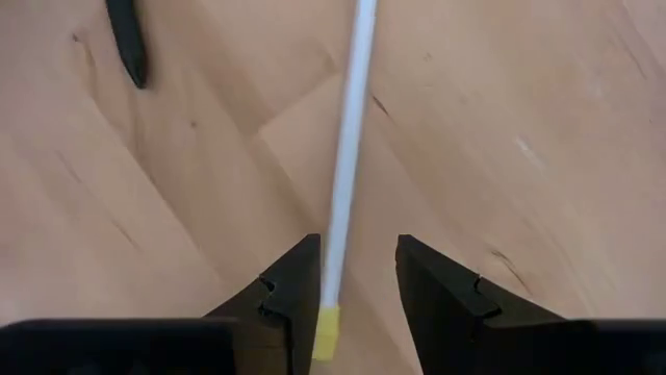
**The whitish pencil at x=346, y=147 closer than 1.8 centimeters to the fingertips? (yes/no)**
No.

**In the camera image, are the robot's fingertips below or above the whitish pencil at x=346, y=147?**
Below.

